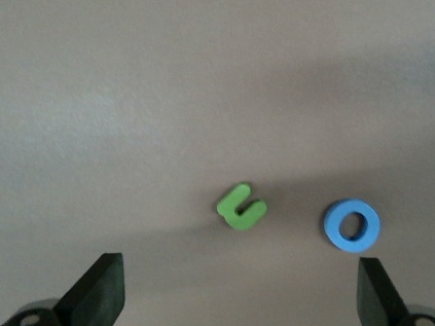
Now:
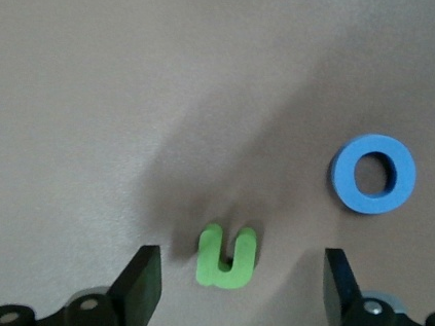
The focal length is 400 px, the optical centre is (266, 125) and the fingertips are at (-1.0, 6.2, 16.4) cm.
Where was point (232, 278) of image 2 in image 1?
[240, 222]
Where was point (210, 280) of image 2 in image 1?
[226, 213]
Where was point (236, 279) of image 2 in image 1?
[243, 223]
